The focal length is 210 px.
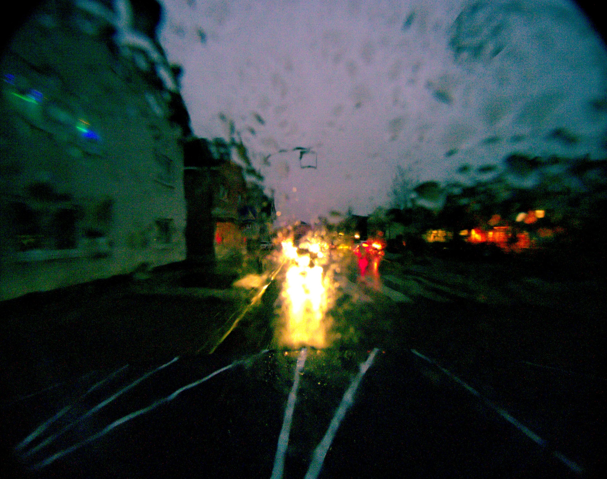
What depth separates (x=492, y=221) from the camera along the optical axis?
1540cm

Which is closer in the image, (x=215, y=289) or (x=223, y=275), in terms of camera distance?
(x=215, y=289)

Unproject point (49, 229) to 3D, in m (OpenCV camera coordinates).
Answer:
(-5.73, -0.29, 4.78)

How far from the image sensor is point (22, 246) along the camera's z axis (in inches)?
177

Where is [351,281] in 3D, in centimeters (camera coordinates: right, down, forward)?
(192, 162, 877)

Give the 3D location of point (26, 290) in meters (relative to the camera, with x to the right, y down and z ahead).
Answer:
(-5.55, 0.97, 4.25)

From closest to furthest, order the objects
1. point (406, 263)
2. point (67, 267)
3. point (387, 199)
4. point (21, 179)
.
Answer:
1. point (21, 179)
2. point (67, 267)
3. point (406, 263)
4. point (387, 199)

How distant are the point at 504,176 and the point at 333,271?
104ft

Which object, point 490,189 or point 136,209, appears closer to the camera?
point 136,209

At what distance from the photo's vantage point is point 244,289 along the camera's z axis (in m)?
7.36

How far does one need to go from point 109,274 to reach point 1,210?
9.33 ft

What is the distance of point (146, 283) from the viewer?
24.6 feet

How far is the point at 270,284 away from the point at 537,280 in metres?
9.96

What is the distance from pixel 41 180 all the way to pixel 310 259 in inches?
506

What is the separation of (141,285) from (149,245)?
5.69 feet

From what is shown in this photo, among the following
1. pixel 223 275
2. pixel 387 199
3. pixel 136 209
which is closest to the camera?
pixel 136 209

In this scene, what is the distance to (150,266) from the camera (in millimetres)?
8179

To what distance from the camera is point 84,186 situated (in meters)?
5.51

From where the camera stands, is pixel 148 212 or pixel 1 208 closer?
pixel 1 208

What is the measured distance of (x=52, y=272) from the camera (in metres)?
4.73

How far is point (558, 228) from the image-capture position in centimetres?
2359

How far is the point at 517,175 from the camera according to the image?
1047 inches

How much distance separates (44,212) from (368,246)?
20.1 m
